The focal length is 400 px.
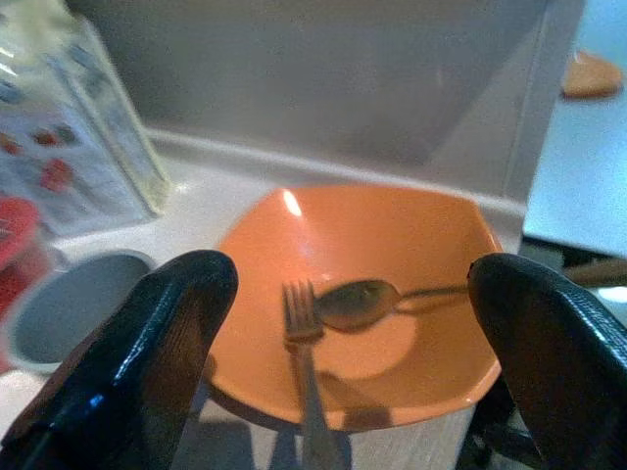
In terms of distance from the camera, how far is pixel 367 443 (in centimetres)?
21.7

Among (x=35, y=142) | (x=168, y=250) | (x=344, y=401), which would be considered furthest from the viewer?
(x=168, y=250)

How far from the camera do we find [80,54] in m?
0.31

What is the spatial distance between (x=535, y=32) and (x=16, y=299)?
0.37 meters

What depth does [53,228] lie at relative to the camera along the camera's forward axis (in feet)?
1.25

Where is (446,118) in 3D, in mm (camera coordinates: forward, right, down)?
(290, 95, -86)

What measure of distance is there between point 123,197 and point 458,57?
0.30 m

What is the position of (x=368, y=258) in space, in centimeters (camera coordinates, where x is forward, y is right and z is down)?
(29.6, 3.9, 1.7)

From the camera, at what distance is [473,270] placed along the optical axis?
10.0cm

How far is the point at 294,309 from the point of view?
277 mm

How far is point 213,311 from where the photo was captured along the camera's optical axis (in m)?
0.09

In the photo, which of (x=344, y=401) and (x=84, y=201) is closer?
(x=344, y=401)

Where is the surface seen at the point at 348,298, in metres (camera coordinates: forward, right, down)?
(0.274, 0.022, 0.043)

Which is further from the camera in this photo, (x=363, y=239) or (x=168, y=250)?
(x=168, y=250)

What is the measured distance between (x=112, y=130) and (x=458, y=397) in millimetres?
341

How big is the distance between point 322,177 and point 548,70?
20.0cm

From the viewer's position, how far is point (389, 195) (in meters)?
0.29

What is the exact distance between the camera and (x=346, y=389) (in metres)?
0.22

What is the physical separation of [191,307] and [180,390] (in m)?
0.01

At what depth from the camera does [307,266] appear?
29.7 centimetres

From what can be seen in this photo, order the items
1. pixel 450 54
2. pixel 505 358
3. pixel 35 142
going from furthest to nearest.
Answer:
pixel 35 142 → pixel 450 54 → pixel 505 358

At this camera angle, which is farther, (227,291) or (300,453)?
(300,453)

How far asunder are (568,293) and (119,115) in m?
0.38
